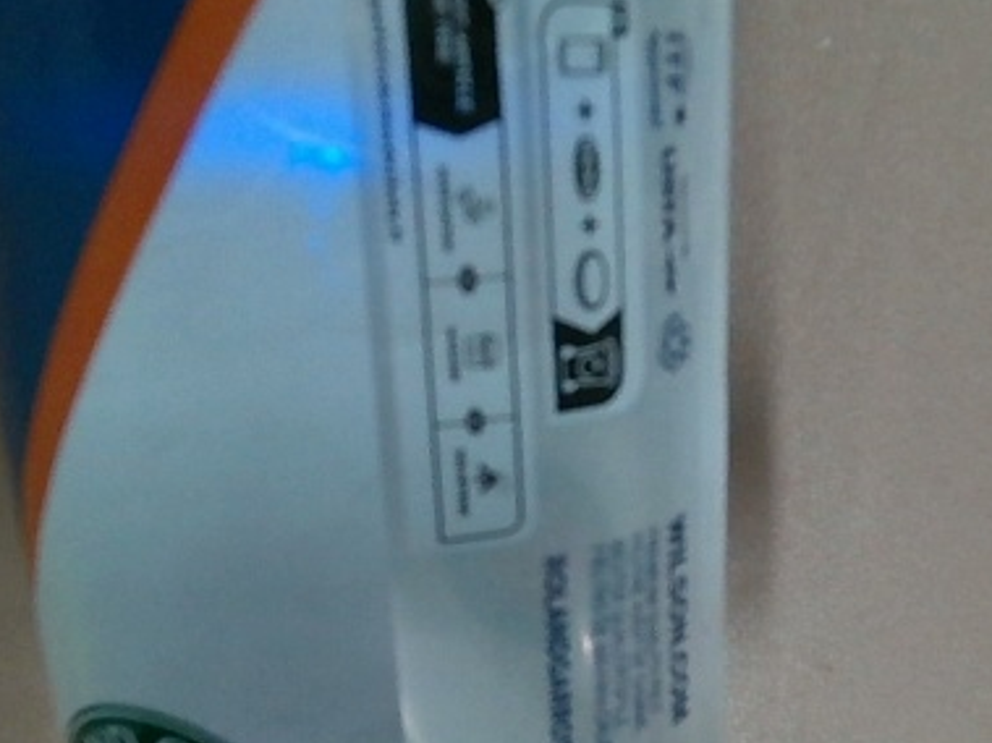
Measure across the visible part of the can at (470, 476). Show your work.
Real size ≈ 6.2 cm
Edges: (19, 476), (723, 476)
Size in pixels = 723 - 19 = 704 px
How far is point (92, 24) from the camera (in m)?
0.071
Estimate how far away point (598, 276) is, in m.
0.083
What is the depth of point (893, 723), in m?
0.182
